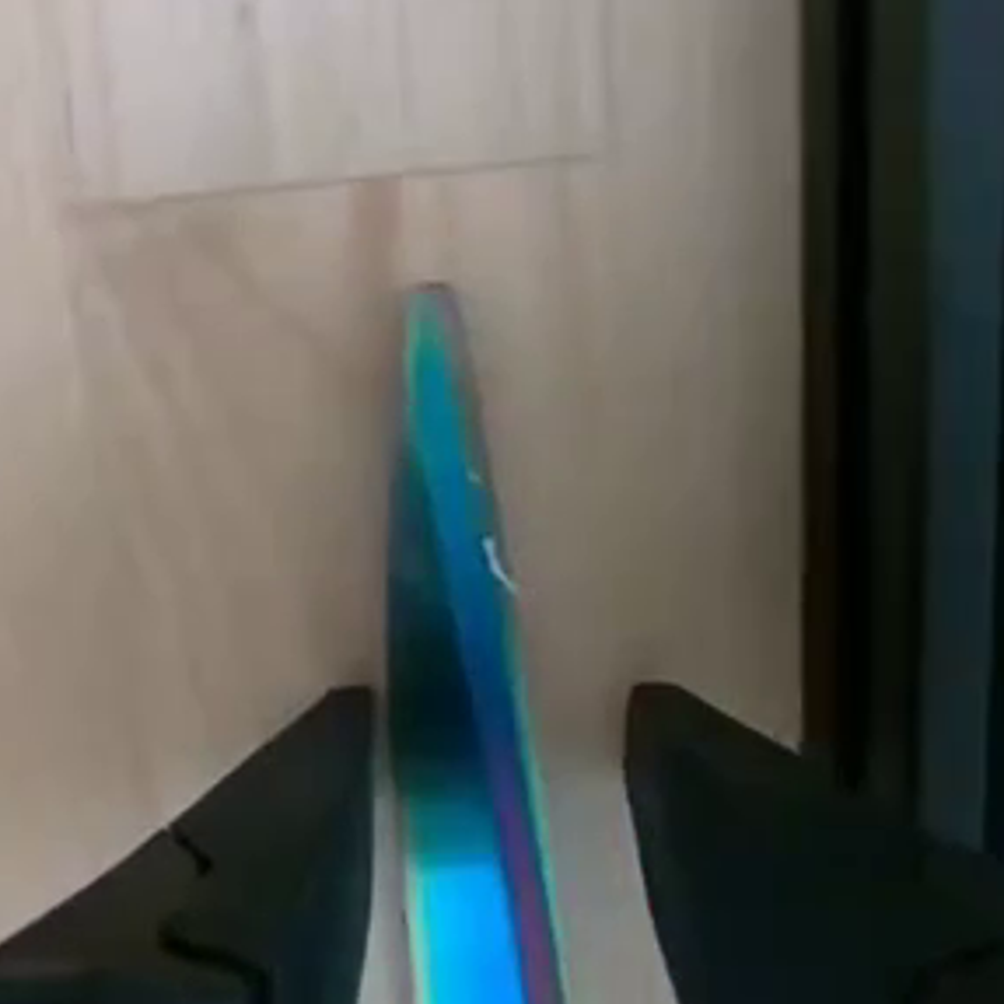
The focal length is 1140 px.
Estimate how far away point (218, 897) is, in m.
0.07
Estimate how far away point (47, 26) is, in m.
0.08
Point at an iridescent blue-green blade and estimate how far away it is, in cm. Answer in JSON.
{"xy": [456, 774], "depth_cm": 9.6}
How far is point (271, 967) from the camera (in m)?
0.06
